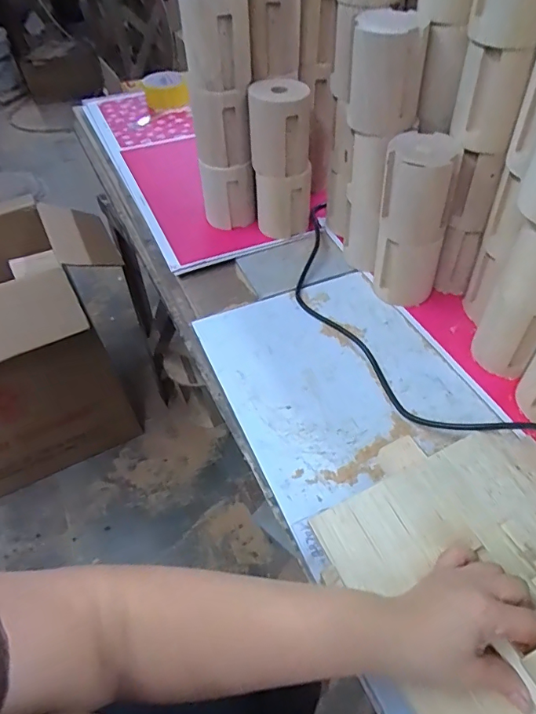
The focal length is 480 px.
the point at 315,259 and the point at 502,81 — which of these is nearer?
the point at 502,81

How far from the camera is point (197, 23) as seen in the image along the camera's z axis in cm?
59.9

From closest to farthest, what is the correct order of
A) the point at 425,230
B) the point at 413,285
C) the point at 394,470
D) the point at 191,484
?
the point at 394,470, the point at 425,230, the point at 413,285, the point at 191,484

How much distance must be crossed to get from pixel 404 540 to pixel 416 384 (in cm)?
20.1

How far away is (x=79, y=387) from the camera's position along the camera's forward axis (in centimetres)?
110.3

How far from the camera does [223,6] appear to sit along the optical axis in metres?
0.58

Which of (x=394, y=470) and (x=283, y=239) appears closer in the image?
(x=394, y=470)

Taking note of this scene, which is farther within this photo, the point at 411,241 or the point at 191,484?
the point at 191,484

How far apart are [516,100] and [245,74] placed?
1.130ft

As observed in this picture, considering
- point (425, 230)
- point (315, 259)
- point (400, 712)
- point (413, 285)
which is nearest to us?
point (400, 712)

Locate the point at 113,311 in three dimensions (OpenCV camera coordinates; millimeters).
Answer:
(-542, -158, 1726)

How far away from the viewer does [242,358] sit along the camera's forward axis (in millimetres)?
574

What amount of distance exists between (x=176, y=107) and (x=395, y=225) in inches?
30.21

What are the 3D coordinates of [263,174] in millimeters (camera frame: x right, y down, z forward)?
(-6, -262, 690)

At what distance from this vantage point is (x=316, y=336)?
0.60 meters

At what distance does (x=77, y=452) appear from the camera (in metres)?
1.28

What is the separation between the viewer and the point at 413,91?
0.52 meters

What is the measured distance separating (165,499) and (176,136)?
844 millimetres

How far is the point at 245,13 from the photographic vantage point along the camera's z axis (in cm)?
60.4

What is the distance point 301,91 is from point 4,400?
0.82 metres

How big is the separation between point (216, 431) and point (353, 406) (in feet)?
2.73

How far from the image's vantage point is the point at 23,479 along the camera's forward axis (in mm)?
1234

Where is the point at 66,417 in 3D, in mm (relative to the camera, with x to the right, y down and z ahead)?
(-469, 141, 1149)
